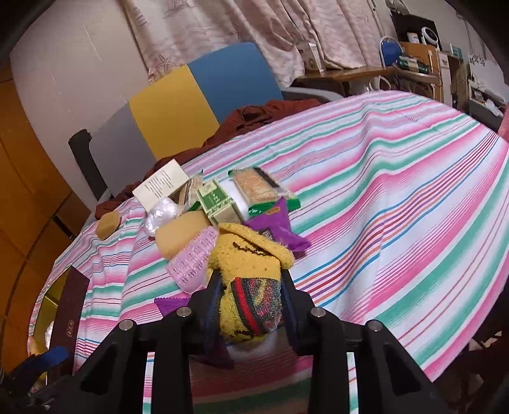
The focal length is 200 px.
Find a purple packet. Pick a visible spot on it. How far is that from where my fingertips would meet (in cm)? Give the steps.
Where the fingertips would meet: pixel (251, 276), depth ≈ 12.9 cm
Purple packet: pixel (273, 223), depth ≈ 17.5 cm
Ahead = object depth − fingertip depth = 17.5 − 12.9 = 4.6 cm
Right of the fingertips ≈ 2.0 cm
Down from the fingertips ≈ -3.5 cm
Distance = √(ahead² + right² + down²) = √(4.6² + 2.0² + (-3.5)²) = 6.1 cm
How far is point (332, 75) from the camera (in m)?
0.70
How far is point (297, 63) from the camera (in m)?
0.88
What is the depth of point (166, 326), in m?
0.06
